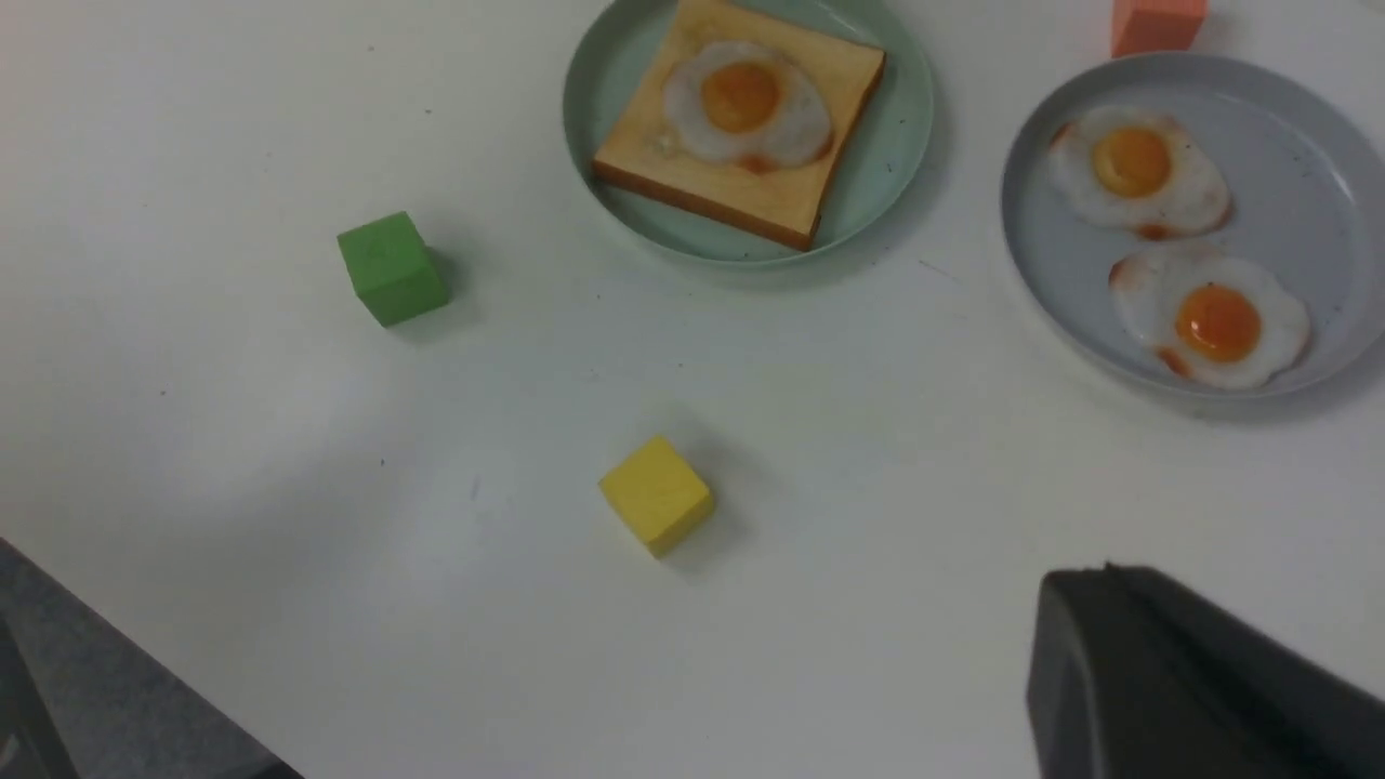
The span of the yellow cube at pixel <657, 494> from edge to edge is 1.5 inches.
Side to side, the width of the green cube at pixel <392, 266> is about 1.6 inches.
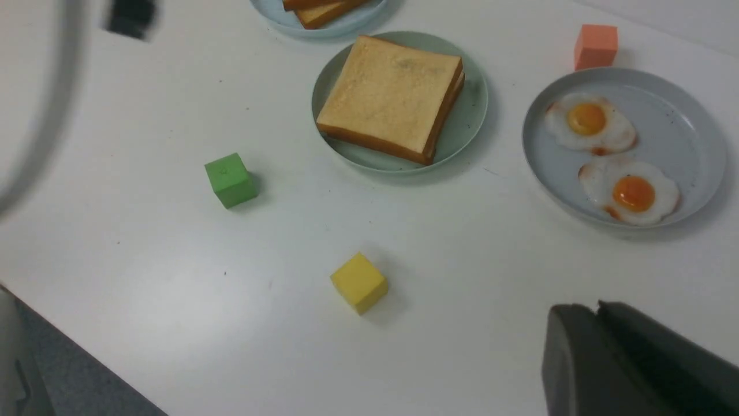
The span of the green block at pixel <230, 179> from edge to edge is 1.5 inches.
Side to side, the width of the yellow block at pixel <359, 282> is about 1.8 inches.
